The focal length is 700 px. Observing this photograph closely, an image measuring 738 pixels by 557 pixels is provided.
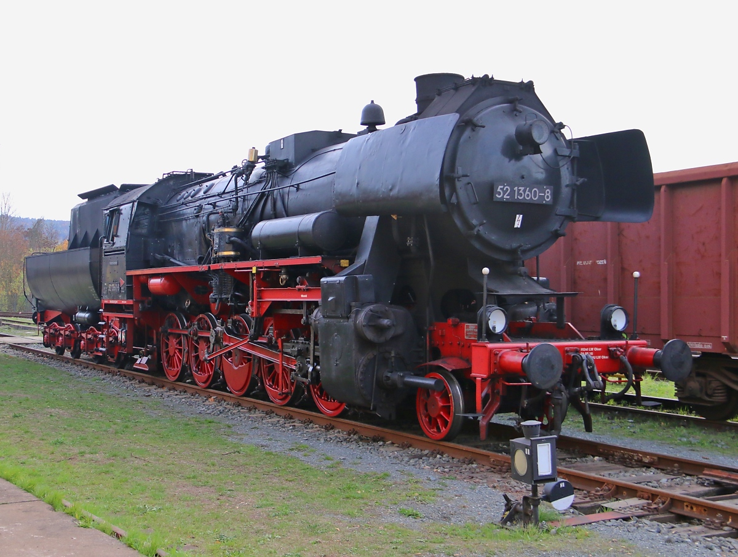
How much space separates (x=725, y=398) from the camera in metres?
9.52

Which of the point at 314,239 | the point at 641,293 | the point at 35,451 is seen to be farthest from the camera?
the point at 641,293

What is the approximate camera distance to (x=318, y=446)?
774 centimetres

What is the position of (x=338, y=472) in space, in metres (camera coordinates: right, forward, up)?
(-0.28, 6.46, -1.79)

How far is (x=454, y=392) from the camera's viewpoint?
7090 mm

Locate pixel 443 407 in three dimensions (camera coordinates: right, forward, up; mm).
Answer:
(786, 7402, -1358)

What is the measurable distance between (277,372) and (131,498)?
5.01m

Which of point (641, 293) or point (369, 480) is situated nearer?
point (369, 480)

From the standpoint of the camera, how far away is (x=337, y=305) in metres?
7.78

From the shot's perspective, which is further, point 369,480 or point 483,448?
point 483,448

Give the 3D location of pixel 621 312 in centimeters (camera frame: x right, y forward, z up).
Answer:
(283, 788, -38)

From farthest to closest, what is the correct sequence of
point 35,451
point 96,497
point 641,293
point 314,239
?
point 641,293 > point 314,239 > point 35,451 > point 96,497

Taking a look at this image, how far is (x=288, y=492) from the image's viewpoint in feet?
19.0

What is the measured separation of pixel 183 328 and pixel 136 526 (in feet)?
27.8

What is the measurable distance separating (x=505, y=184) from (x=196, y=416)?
208 inches

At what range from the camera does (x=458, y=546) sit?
14.6 feet

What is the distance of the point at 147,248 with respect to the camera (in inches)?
556

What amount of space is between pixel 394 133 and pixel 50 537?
5.04 meters

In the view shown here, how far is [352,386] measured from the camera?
7652 mm

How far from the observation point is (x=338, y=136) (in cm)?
1055

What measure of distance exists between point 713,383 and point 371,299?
5.14m

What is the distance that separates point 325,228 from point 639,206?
378 cm

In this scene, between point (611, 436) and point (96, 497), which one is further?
point (611, 436)
